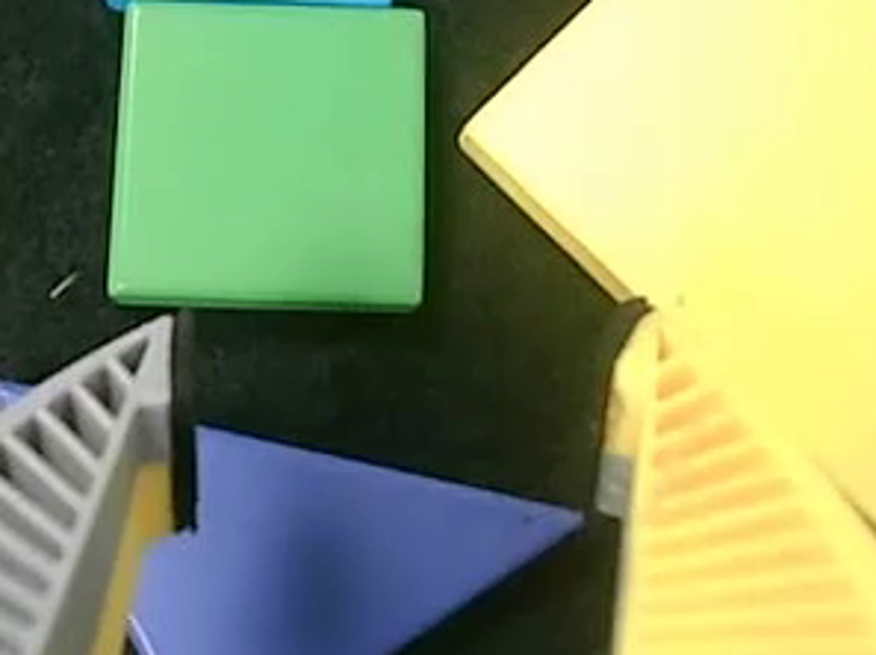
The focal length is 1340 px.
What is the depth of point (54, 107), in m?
0.170
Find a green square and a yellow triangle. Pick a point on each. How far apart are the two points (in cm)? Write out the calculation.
Green square: at (272, 148), depth: about 15.3 cm
Yellow triangle: at (691, 134), depth: about 15.4 cm
Offset across the image: about 4.8 cm
Depth offset = 15.4 - 15.3 = 0.1 cm
Straight-line distance = sqrt(offset across the image^2 + depth offset^2) = sqrt(4.8^2 + 0.1^2) = 4.8 cm
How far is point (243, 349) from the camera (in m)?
0.162
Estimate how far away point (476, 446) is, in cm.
15.8
